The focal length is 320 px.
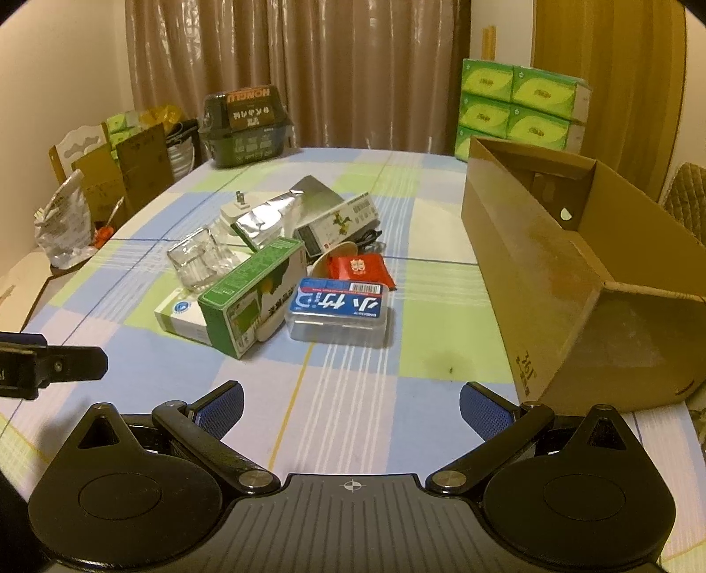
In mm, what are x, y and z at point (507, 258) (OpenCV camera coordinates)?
(140, -43, 271)

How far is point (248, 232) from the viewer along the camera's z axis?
0.350m

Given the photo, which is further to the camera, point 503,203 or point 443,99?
point 443,99

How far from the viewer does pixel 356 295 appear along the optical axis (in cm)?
28.4

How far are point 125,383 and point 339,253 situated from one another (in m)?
0.255

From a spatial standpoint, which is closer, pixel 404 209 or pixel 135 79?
pixel 404 209

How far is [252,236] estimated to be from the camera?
1.150ft

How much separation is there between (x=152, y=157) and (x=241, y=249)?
3.733 feet

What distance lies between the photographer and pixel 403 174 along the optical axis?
60.0 centimetres

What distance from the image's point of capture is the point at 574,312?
15.8 centimetres

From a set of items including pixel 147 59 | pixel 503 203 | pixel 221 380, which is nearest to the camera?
pixel 221 380

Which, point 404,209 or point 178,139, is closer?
point 404,209

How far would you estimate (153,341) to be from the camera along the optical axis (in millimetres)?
284

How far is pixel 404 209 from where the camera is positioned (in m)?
0.484

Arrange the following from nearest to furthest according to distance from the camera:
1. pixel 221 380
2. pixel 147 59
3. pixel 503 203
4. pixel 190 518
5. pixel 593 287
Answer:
pixel 190 518 → pixel 593 287 → pixel 221 380 → pixel 503 203 → pixel 147 59

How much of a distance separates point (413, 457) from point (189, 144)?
1.689 m

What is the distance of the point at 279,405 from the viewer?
23.6cm

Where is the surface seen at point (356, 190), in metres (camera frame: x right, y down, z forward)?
(0.009, -0.196, 0.539)

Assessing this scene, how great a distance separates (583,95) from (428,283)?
506 mm

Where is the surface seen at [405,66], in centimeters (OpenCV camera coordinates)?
(24.5, -108.4, 119.6)

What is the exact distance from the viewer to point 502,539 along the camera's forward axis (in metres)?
0.040

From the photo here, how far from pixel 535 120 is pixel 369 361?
55.6 centimetres

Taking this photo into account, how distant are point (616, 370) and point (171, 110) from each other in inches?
73.01
